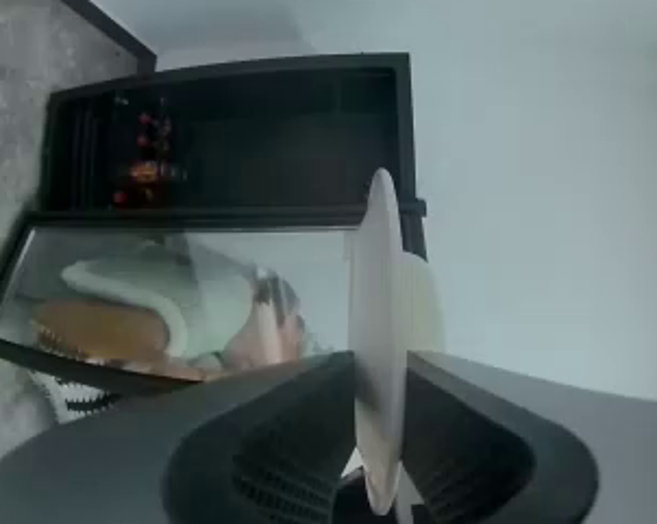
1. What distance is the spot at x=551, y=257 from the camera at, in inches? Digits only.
41.2
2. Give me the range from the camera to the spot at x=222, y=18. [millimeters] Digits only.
868
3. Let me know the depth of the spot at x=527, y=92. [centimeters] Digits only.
95.8
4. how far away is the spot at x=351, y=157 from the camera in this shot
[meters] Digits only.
0.959
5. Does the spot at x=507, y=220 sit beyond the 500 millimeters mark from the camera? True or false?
True.
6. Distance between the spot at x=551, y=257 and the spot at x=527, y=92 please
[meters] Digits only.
0.635
